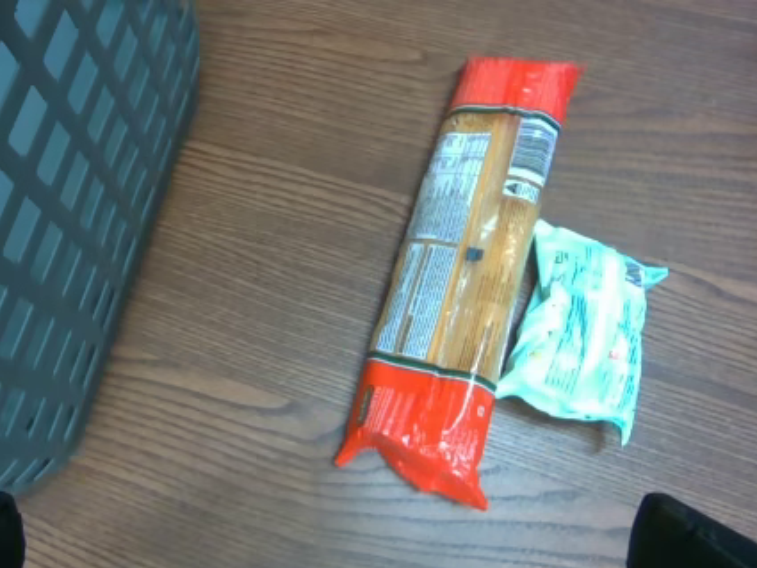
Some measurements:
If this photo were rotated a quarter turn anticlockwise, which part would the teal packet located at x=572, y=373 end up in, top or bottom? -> top
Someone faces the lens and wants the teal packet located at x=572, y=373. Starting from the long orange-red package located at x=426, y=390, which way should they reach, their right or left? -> left
